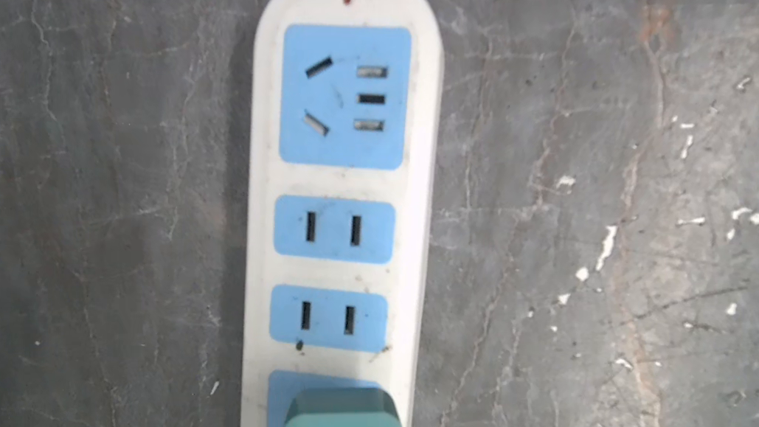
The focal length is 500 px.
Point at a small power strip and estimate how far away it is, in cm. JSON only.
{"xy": [347, 67], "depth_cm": 13.0}
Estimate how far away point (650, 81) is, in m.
0.15
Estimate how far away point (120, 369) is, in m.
0.19
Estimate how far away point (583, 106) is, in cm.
15.0
